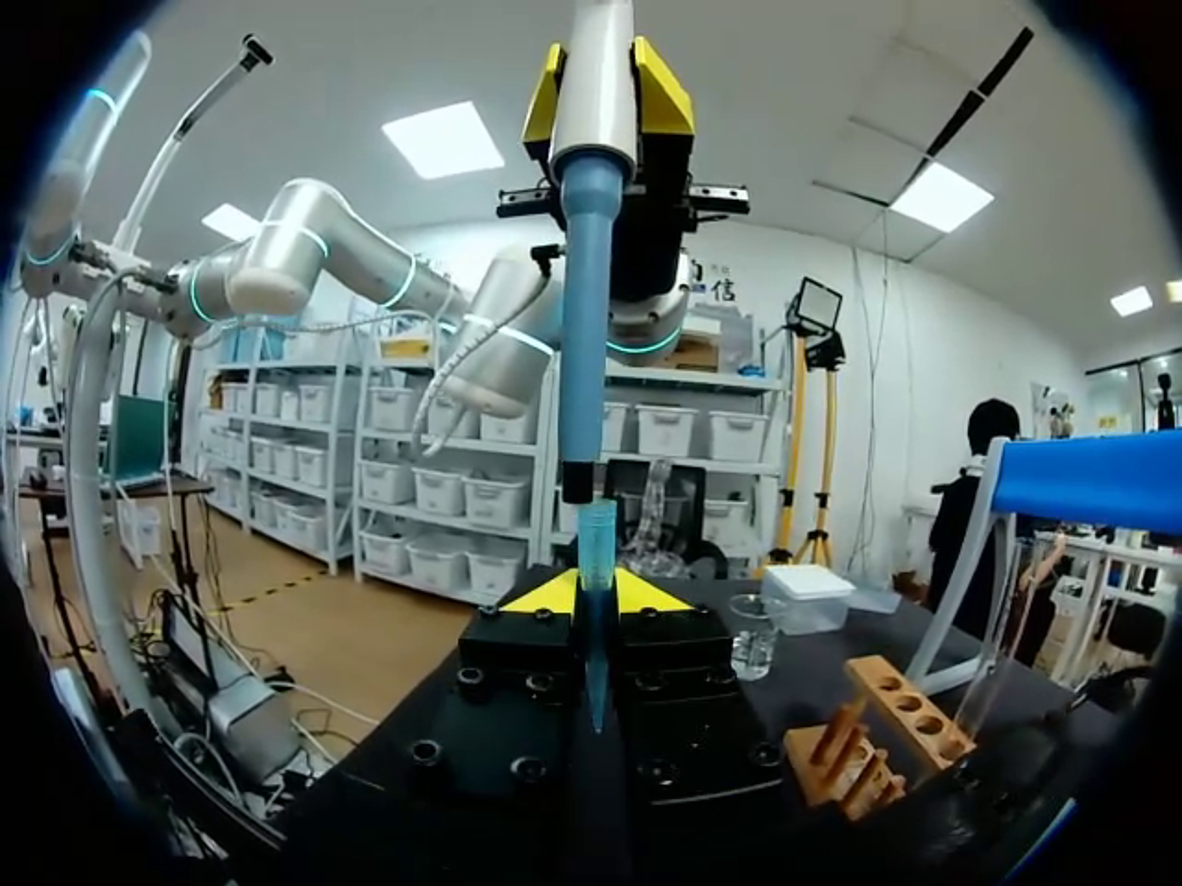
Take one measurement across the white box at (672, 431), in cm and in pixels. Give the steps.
Real size ≈ 24.6 cm
Endpoints: (640, 430), (692, 433)
Apparent size = √((692 - 640)² + (433 - 430)²) = 52 px
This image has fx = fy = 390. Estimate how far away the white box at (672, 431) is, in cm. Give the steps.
Distance = focal length · real size / apparent size = 390 · 24.6 / 52 = 184.5 cm
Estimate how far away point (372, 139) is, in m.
1.551
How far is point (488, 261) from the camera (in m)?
2.518
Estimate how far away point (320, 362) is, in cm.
203.7
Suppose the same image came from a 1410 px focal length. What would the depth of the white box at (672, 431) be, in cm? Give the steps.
Distance = focal length · real size / apparent size = 1410 · 24.6 / 52 = 667.0 cm
